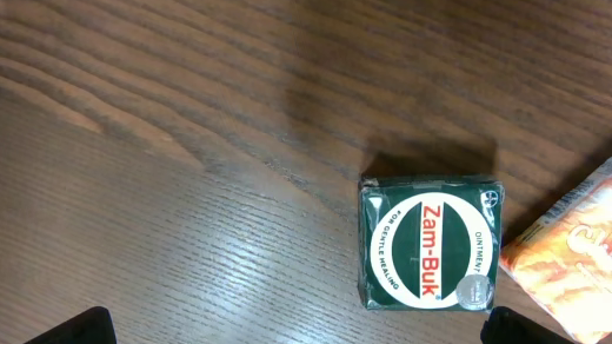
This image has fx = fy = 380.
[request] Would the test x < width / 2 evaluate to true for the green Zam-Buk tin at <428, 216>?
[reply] no
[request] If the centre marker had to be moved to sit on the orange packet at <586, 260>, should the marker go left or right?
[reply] right
